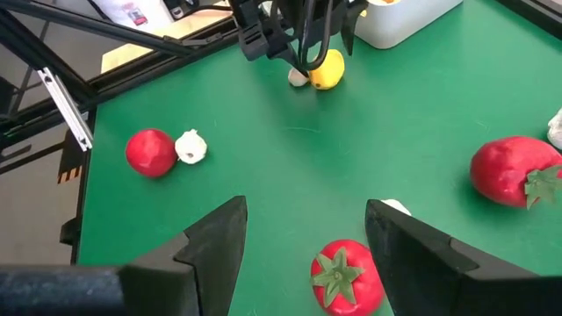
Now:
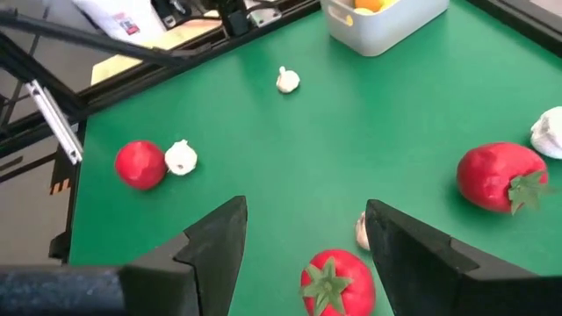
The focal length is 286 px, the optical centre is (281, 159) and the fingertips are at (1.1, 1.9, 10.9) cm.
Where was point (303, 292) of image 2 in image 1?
[313, 281]
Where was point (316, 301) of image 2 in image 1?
[327, 290]
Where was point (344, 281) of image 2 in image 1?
[355, 270]
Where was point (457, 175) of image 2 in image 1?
[471, 169]
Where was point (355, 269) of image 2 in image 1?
[365, 259]
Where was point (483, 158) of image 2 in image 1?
[498, 152]
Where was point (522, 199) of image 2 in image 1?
[537, 194]
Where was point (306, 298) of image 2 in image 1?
[316, 286]
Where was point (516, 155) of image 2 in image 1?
[533, 150]
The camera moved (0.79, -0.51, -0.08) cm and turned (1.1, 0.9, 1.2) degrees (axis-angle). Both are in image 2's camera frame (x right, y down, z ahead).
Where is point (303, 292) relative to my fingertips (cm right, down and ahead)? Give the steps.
Same point in image 1: (313, 281)
Lens distortion: small
Corrected for the turn = (313, 281) rotated by (-1.1, -0.9, -1.2) degrees = (311, 287)
Parallax in x = 311 - 303 = 8 px, too small to triangulate
Depth ≈ 24.8 cm
Right of the camera = (x - centre x) * depth / focal length = (303 - 281) * 24.8 / 286 = 1.9 cm
Down from the camera = (y - centre y) * depth / focal length = (292 - 159) * 24.8 / 286 = 11.5 cm
Offset = (right, down, depth) - fingertips = (1.9, 11.5, 24.8) - (1.1, 1.9, 10.9) = (0.8, 9.6, 13.9) cm
Would the fingertips close on that exact spot? no
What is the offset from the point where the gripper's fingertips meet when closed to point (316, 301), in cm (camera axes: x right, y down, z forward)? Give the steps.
Same point in image 1: (327, 290)
Lens distortion: small
Corrected for the turn = (327, 290) rotated by (-1.1, -0.9, -1.2) degrees = (326, 295)
Parallax in x = 326 - 316 = 10 px
Pixels from centre = 326 - 281 = 45 px
Depth = (focal length * move right - pixels from centre * move ahead) / parallax = (286 * 0.79 - 45 * (-0.08)) / 10 = (225.94 - (-3.6)) / 10 = 229.54 / 10 = 23.0 cm
Right of the camera = (x - centre x) * depth / focal length = (316 - 281) * 23.0 / 286 = 2.8 cm
Down from the camera = (y - centre y) * depth / focal length = (301 - 159) * 23.0 / 286 = 11.4 cm
Offset = (right, down, depth) - fingertips = (2.8, 11.4, 23.0) - (1.1, 1.9, 10.9) = (1.7, 9.5, 12.1) cm
Would the fingertips close on that exact spot? no
